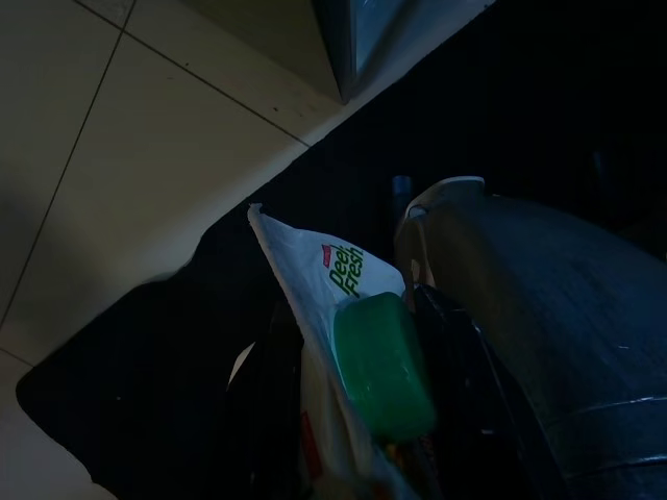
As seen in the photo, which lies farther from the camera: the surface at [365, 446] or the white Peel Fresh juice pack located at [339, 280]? the white Peel Fresh juice pack located at [339, 280]
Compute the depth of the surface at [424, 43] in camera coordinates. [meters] 0.567 m
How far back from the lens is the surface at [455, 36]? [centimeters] 56.4 cm
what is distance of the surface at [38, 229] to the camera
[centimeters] 72.7 cm
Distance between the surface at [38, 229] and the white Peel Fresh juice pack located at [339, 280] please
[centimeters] 81.9 cm
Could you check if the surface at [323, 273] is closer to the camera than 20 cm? yes
